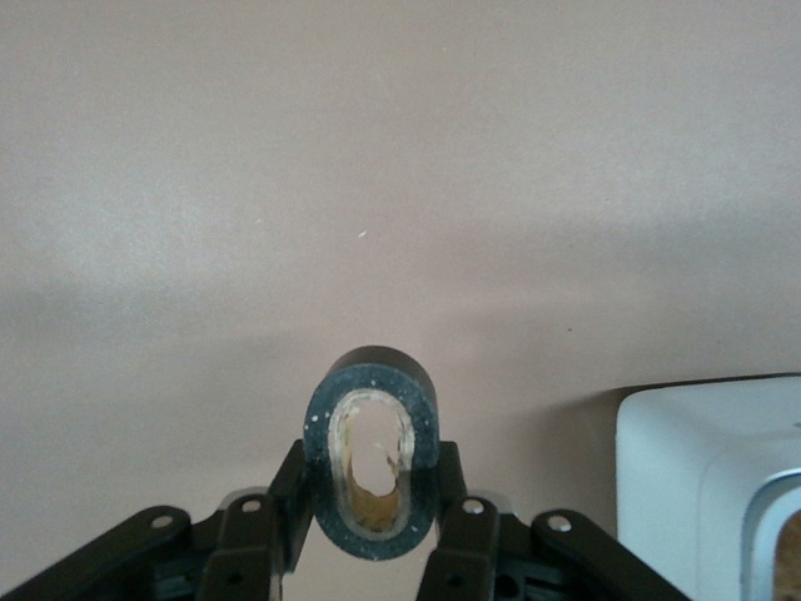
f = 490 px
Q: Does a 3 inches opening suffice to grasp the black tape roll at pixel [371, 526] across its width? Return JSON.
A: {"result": true}
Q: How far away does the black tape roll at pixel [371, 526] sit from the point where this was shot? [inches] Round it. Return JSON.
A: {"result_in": 6}
